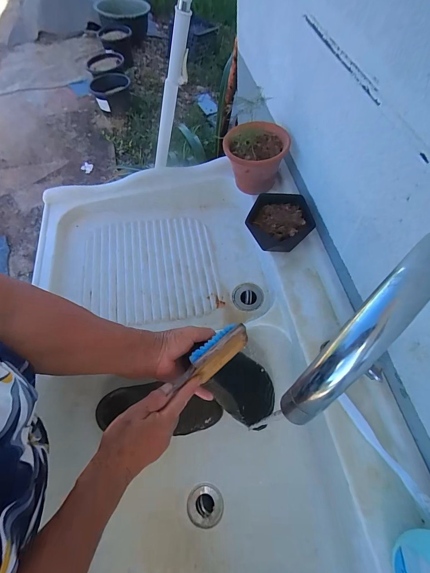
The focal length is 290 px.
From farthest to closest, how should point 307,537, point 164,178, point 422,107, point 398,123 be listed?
point 164,178 → point 307,537 → point 398,123 → point 422,107

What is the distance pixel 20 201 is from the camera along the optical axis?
195.5 cm

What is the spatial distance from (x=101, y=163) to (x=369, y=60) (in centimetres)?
209.8

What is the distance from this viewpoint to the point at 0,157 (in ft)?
7.16

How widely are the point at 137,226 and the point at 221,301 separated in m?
0.29

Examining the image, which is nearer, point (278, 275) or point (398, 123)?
point (398, 123)

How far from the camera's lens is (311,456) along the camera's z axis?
543 millimetres

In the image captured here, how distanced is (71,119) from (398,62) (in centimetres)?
275.9

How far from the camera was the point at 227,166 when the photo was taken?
685 mm

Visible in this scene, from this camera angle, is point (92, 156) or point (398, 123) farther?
point (92, 156)

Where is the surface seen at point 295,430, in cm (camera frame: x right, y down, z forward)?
(15.6, 28.1, 56.1)

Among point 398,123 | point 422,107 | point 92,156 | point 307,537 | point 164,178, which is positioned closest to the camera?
point 422,107

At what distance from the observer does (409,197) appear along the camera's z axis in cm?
30.7

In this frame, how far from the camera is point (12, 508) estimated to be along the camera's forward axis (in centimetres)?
23.2

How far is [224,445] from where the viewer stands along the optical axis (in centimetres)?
57.8

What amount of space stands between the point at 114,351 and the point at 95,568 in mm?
404

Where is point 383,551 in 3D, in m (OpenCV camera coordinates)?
(0.198, 0.314, 0.341)

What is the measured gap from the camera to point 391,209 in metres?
0.34

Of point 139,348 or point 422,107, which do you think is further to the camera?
point 139,348

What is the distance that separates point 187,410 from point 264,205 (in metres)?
0.43

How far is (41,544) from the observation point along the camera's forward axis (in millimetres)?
260

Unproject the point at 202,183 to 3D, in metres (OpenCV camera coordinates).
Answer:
(-0.031, -0.254, 0.710)

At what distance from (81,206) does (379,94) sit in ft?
2.08
